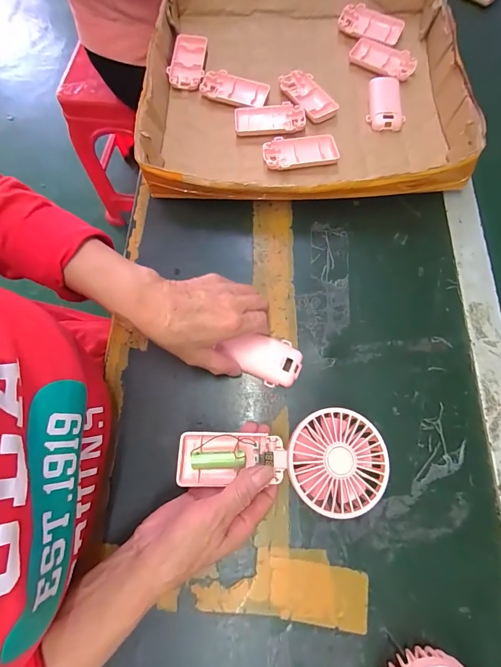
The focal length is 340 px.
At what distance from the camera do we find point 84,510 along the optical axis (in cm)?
28.7

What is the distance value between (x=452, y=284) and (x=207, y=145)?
360 mm

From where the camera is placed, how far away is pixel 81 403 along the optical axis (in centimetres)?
27.2

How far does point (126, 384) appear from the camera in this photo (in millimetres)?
372

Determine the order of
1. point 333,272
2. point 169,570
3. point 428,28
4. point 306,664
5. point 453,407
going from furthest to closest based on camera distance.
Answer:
point 428,28 > point 333,272 > point 453,407 > point 306,664 > point 169,570

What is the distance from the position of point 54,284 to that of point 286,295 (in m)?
0.231

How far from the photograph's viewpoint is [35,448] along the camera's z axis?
0.236 meters

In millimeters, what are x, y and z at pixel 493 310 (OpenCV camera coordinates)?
(272, -27, 368)

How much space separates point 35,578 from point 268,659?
211 mm

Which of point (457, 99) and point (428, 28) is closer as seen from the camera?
point (457, 99)

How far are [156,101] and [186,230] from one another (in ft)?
0.559

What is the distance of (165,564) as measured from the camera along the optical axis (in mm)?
256

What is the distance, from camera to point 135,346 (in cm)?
38.5

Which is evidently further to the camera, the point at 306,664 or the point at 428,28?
the point at 428,28

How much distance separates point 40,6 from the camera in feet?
4.865

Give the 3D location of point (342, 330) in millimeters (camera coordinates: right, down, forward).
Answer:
(104, -5, 379)

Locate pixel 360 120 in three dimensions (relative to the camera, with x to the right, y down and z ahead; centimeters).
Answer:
(15.5, -30.2, 45.6)

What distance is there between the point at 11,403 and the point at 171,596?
22.7 centimetres

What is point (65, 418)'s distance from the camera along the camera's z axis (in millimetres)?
256

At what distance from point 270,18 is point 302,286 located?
0.439 m

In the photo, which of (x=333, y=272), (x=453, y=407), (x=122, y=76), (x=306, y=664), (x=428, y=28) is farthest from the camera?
(x=122, y=76)

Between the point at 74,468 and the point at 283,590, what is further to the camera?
the point at 283,590

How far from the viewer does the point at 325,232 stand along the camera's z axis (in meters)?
0.414
